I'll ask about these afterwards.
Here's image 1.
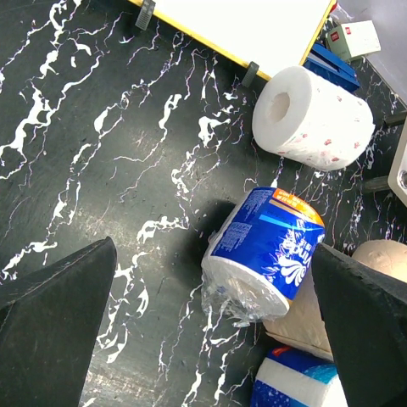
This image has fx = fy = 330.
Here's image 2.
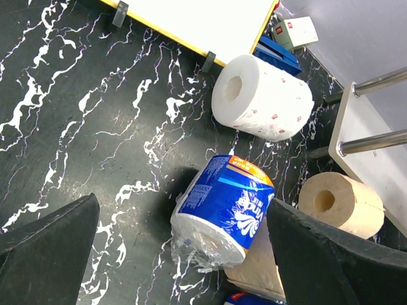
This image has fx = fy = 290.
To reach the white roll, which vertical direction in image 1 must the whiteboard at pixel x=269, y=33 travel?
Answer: down
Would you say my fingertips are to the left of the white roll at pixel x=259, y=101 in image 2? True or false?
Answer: True.
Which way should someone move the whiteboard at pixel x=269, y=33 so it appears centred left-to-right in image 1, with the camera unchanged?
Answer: left
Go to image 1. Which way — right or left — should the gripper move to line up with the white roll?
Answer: right
